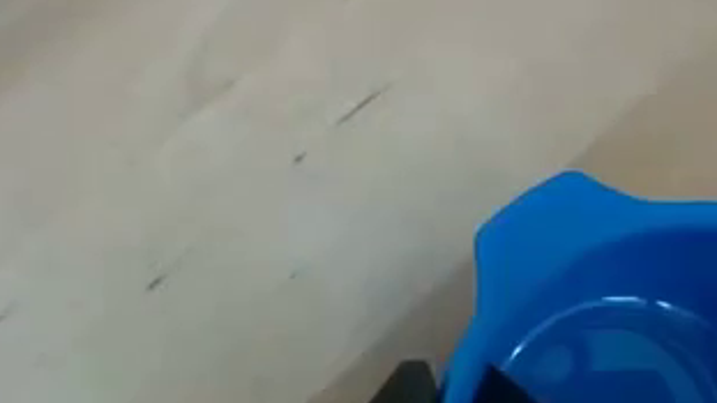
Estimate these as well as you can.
pixel (201, 305) z distance from camera: 122 mm
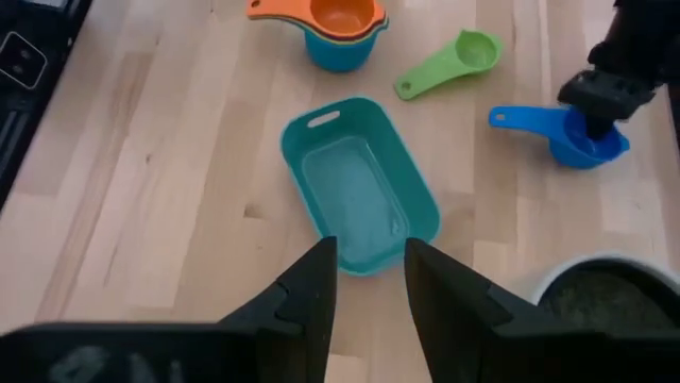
pixel (48, 123) z distance from camera: 348 mm
